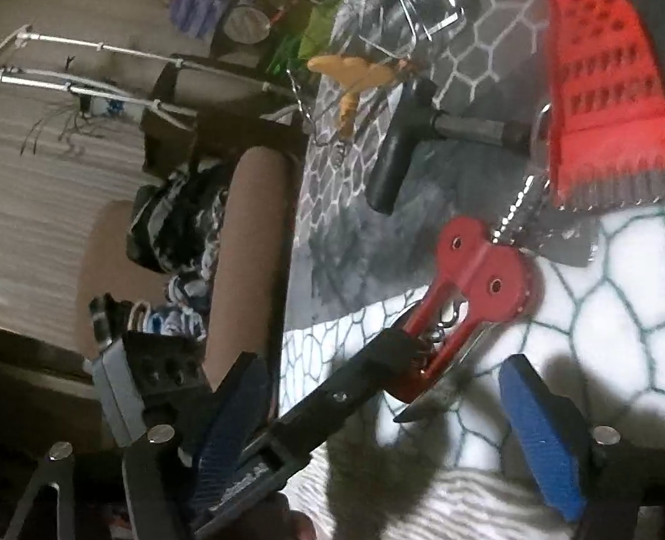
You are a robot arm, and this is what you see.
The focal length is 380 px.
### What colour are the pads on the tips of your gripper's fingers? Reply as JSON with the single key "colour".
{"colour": "blue"}

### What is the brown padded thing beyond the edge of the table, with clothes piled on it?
a sofa or armchair

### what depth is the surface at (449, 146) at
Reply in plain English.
The estimated depth of the surface at (449, 146) from the camera is 21.4 centimetres.

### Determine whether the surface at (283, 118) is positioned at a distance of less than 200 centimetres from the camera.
Yes

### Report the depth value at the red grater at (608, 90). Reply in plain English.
The distance from the camera to the red grater at (608, 90) is 10.4 centimetres.

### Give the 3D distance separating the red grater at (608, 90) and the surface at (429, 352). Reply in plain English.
The real-world distance between the red grater at (608, 90) and the surface at (429, 352) is approximately 13.8 centimetres.

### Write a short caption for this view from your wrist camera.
Gripper over assorted tools on a patterned tabletop

